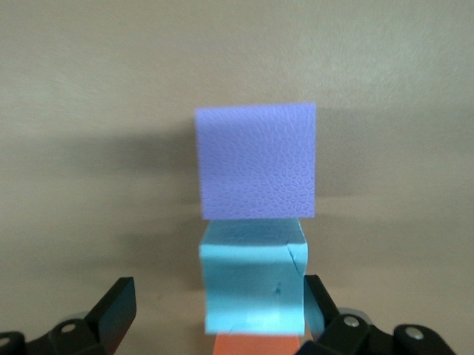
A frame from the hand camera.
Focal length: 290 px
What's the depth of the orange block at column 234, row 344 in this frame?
20.8 cm.
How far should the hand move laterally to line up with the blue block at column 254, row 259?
Right 1.9 cm.
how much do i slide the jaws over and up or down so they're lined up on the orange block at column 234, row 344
Right 0.8 cm / down 6.6 cm.
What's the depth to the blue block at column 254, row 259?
15.6 cm.
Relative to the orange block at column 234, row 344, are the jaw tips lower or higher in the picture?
Higher.
